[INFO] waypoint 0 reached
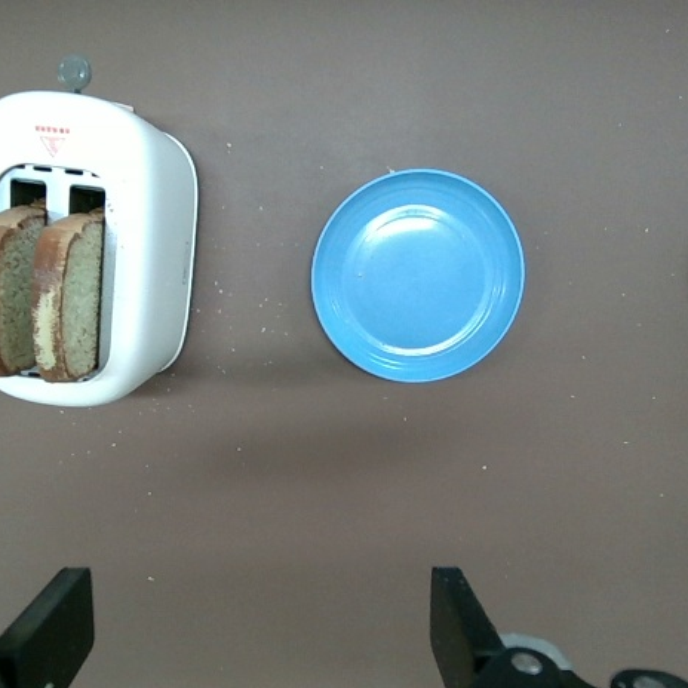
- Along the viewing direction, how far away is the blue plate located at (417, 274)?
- 55.3 centimetres
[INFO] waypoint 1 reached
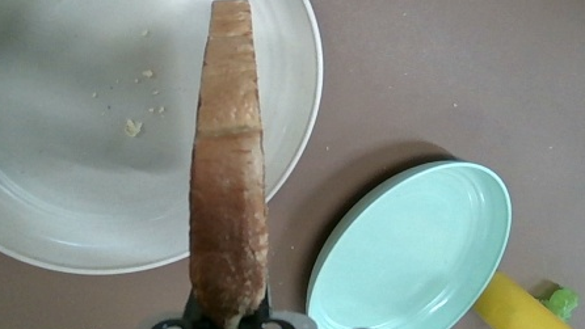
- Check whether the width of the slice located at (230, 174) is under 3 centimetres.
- Yes
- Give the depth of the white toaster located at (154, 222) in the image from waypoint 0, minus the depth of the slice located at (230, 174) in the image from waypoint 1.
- 29.1 centimetres
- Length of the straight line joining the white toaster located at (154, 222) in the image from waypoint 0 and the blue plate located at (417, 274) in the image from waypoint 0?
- 25.9 centimetres
